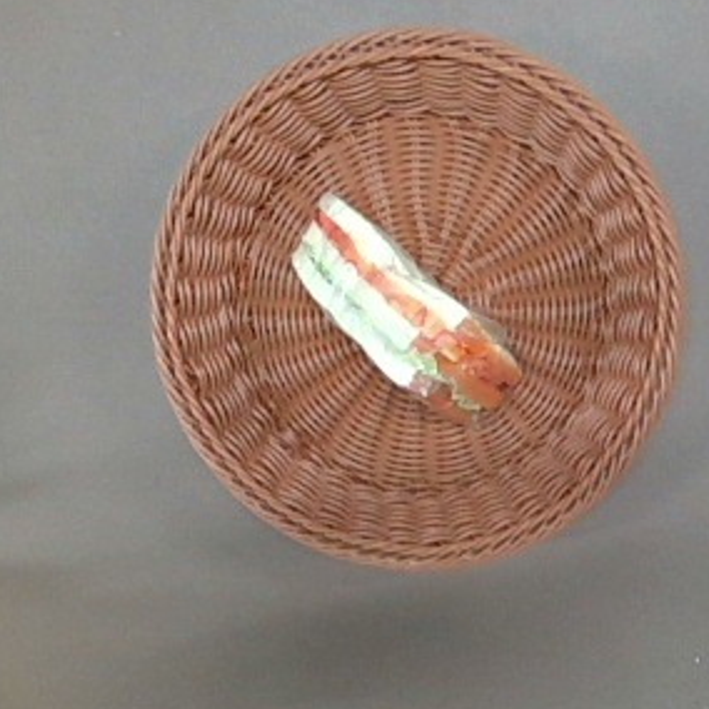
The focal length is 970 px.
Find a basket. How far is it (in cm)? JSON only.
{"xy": [235, 415], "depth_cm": 56.9}
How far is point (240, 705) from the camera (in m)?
0.65
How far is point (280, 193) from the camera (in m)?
0.56
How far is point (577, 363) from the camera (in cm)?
58.0
